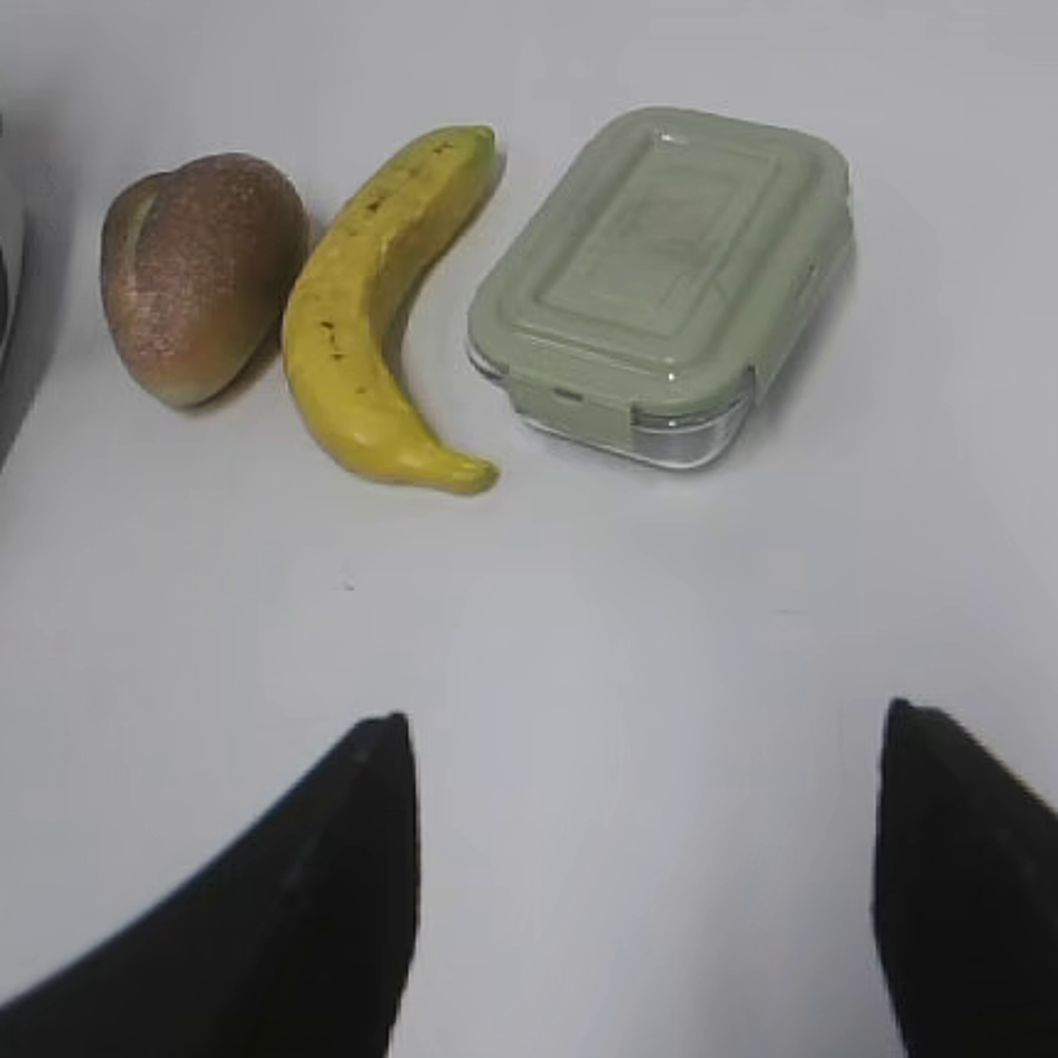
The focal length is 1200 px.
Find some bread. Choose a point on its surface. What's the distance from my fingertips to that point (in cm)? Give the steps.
Where the fingertips would meet: pixel (644, 799), depth: about 12.1 cm
Bread: pixel (198, 271), depth: about 44.6 cm
Ahead = object depth - fingertip depth = 44.6 - 12.1 = 32.5 cm
Right of the fingertips: about -16.7 cm
Down from the fingertips: about -12.6 cm
Distance = sqrt(ahead^2 + right^2 + down^2) = sqrt(32.5^2 + (-16.7)^2 + (-12.6)^2) = 38.7 cm
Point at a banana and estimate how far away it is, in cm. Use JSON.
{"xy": [385, 308], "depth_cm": 47.4}
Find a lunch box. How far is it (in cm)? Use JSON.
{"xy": [665, 276], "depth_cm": 41.2}
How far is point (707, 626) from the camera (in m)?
0.41
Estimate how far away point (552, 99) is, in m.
0.58
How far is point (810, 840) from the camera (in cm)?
36.0
